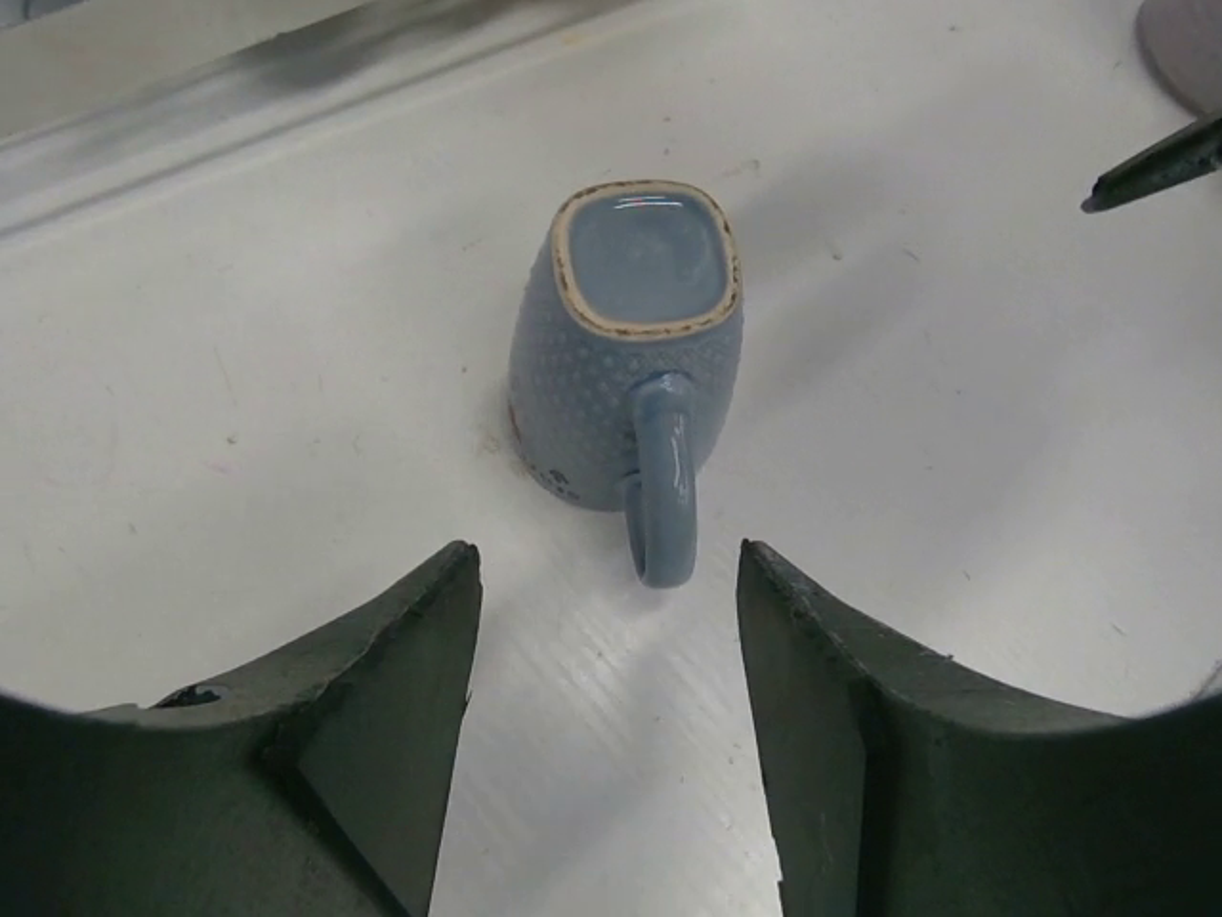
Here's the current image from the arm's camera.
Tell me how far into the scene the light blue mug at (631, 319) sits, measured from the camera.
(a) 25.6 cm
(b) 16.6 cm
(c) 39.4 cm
b
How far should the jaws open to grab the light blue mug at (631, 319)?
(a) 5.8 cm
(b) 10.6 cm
a
